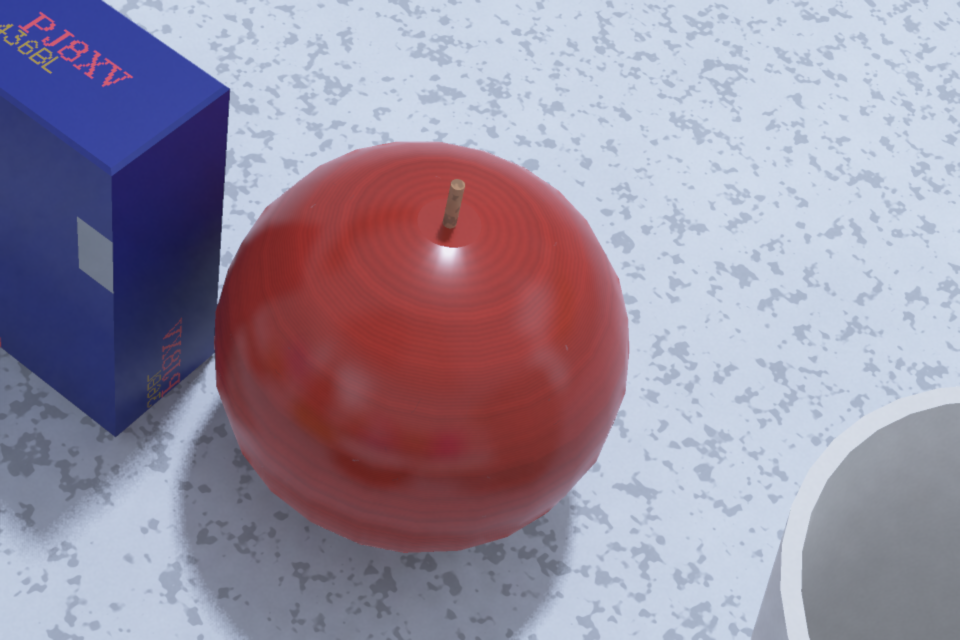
- nearest to cam (the surface at [39, 365]|the surface at [415, 297]): surface at [415, 297]
- measured distance the surface at [364, 459] to the surface at [291, 369] (centimeters): 2.0
- estimated depth of the surface at [364, 459] (centimeters): 29.9
- nearest to cam (the surface at [511, 565]|the surface at [291, 369]): surface at [291, 369]
- the surface at [381, 360] depth value (centimeters): 29.4
